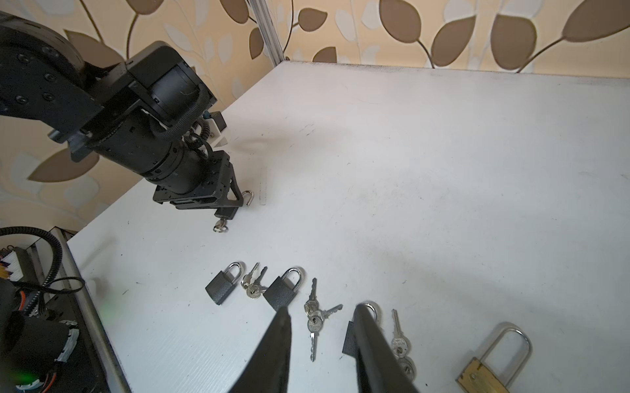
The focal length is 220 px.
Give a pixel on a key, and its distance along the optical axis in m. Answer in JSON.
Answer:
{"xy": [220, 226], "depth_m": 0.364}

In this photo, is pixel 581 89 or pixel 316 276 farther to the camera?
pixel 581 89

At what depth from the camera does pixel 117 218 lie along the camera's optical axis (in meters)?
0.449

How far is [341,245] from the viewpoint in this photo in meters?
0.296

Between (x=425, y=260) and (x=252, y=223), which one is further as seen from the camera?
(x=252, y=223)

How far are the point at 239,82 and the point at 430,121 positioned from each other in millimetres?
599

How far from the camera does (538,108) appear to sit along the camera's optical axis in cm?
35.6

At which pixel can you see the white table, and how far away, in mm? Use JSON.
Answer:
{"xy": [443, 170], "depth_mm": 329}

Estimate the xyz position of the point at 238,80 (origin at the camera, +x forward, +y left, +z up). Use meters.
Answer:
(0.709, 0.272, 0.335)

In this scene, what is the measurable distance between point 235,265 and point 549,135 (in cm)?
48.9

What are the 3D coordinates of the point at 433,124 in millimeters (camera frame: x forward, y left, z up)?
(392, -195, 110)

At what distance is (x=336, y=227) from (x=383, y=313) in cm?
11.6

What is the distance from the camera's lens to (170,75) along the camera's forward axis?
0.213 m

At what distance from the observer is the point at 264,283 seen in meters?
0.291

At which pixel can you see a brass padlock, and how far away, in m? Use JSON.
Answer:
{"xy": [487, 367], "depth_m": 0.188}

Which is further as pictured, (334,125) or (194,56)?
(194,56)

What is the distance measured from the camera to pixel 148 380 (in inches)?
10.07

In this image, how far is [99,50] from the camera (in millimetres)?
456

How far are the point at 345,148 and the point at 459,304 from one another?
275 millimetres

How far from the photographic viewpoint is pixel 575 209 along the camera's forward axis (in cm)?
25.4
